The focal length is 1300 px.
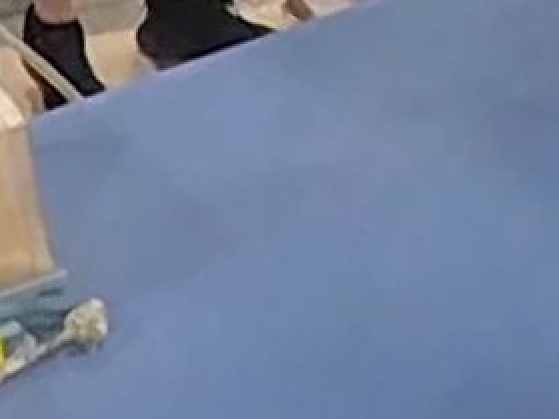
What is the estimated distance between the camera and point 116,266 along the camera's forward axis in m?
0.885

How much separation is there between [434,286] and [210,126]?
0.817 ft

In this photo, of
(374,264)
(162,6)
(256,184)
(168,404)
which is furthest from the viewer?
(162,6)

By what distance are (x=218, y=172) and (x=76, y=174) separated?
0.360 ft

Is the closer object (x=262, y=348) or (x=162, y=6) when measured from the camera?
(x=262, y=348)

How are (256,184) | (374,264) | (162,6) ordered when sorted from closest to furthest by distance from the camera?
(374,264) → (256,184) → (162,6)

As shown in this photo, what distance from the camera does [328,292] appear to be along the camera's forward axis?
88.0 cm

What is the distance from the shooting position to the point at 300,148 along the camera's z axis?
1.025 m

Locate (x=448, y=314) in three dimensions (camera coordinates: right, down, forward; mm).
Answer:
(110, 69, 876)

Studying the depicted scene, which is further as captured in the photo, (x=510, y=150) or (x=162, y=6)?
(x=162, y=6)

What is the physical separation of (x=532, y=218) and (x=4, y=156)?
1.200 feet

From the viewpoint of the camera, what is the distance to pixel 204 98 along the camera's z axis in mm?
1079

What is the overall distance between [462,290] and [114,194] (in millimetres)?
258

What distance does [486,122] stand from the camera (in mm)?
1040

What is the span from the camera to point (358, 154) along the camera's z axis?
1013mm

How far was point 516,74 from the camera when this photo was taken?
1097 mm

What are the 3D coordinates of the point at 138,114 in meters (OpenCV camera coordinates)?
(-0.116, -0.078, 1.069)

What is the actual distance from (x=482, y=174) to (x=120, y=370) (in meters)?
0.316

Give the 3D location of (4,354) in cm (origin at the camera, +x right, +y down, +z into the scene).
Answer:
(-17.7, 9.4, 82.9)

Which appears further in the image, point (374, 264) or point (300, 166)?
point (300, 166)

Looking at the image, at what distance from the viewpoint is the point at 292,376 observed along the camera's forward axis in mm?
823

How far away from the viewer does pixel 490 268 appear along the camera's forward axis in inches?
35.56

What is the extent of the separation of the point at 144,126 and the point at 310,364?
30.3 centimetres
